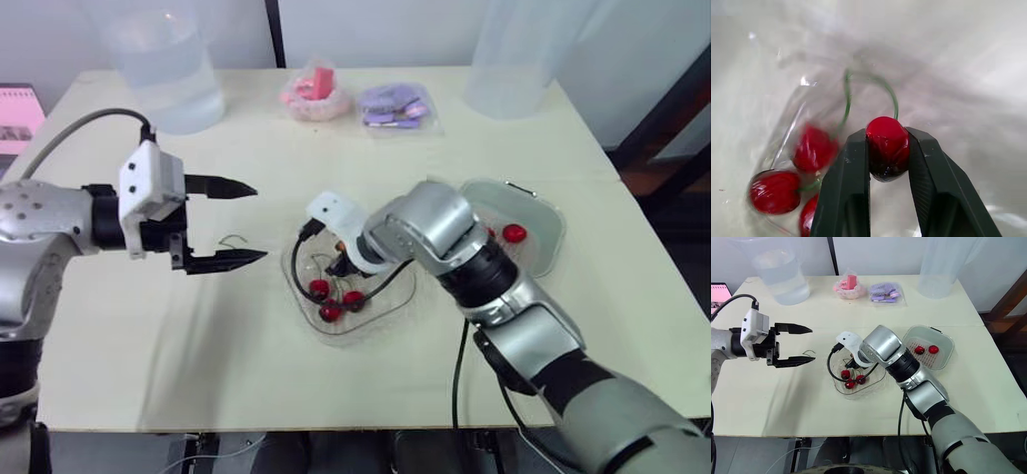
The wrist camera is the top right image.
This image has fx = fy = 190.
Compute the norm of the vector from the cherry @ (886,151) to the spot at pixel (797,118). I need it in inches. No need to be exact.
3 inches
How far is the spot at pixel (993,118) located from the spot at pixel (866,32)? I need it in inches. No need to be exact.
4 inches
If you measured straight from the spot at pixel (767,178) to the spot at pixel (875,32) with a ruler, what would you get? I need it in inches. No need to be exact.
4 inches
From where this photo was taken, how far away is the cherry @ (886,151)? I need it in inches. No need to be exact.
3 inches
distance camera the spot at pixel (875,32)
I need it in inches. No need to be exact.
5 inches
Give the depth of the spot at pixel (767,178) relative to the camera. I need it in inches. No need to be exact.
4 inches
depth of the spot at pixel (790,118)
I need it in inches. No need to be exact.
5 inches
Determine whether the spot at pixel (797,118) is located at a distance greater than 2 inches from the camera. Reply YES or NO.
YES
